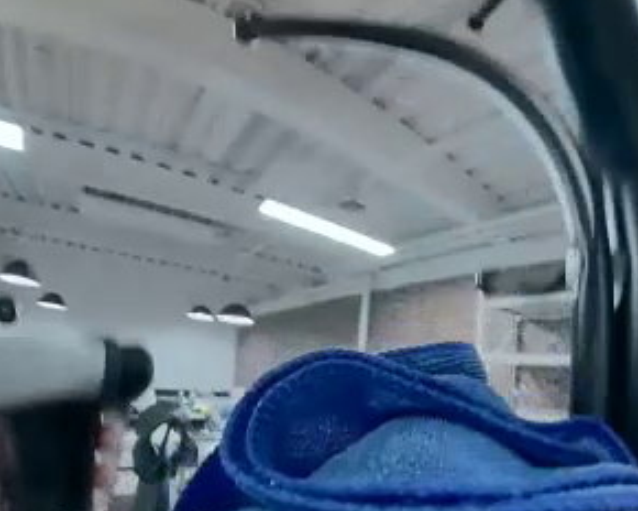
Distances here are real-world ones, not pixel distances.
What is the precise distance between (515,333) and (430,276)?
1.291m

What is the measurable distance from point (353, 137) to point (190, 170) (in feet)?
5.859

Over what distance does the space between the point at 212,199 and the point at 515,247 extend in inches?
112.36

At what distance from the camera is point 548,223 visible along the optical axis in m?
2.154

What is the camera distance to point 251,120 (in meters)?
2.436

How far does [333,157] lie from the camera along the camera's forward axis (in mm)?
2684

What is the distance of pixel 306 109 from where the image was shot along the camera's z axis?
182.6cm

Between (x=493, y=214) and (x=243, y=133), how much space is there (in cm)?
203.9

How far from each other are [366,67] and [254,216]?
6.853 feet

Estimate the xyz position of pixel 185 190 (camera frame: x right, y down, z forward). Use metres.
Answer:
(-1.253, -0.626, 3.395)

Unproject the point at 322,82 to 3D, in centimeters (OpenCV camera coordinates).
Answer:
(-2.7, -93.7, 188.8)

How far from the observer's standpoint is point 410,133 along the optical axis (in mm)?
2186

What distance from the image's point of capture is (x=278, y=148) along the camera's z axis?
2709mm

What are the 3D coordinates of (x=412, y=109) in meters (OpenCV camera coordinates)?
(0.507, -0.912, 2.022)

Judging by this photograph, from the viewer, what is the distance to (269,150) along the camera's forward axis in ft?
9.046

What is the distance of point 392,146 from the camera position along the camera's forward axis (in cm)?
209.2

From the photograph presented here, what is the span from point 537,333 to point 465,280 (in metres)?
0.986

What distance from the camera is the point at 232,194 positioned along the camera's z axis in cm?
350.9
